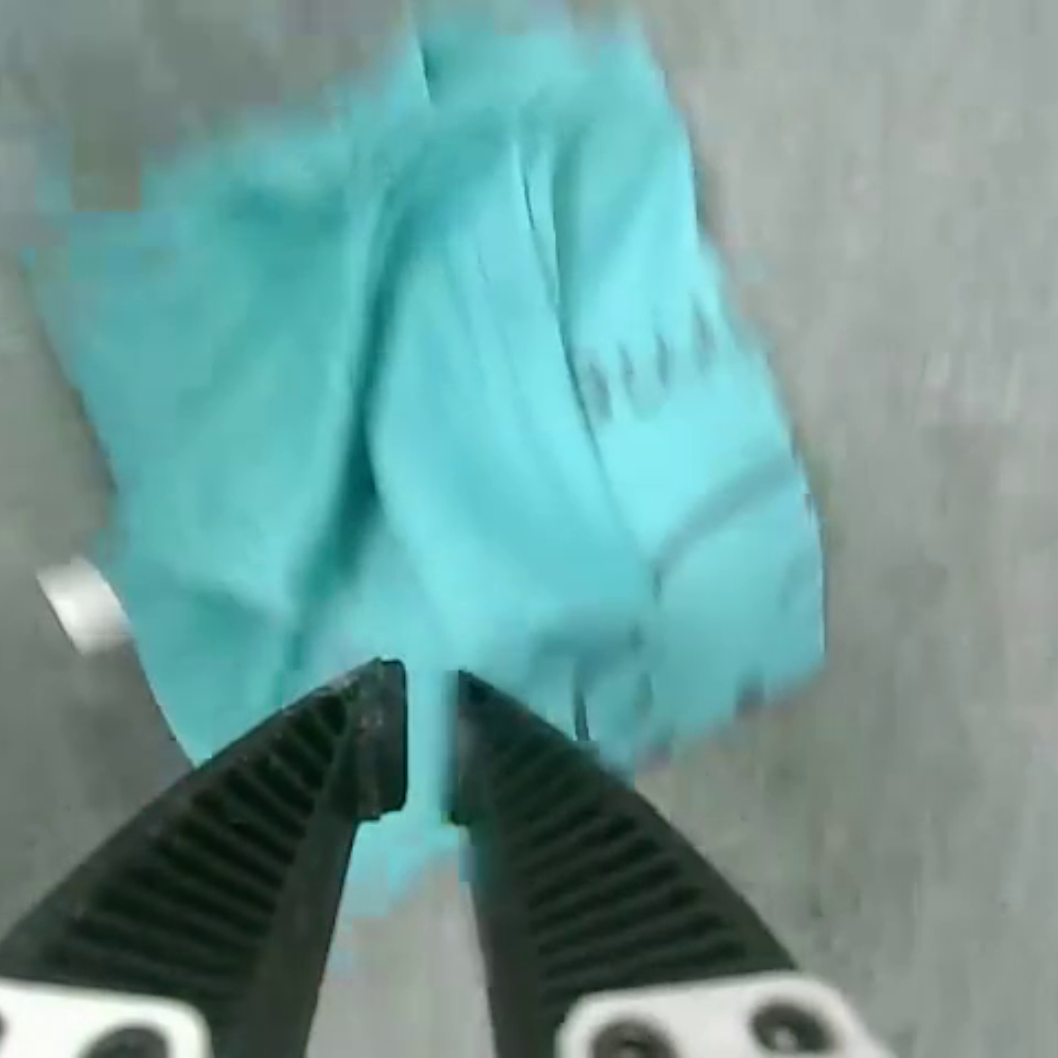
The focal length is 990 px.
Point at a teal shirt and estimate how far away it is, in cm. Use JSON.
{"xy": [415, 375], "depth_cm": 20.4}
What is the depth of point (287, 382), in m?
0.203
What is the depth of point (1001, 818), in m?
0.254
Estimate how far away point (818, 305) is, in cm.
23.2
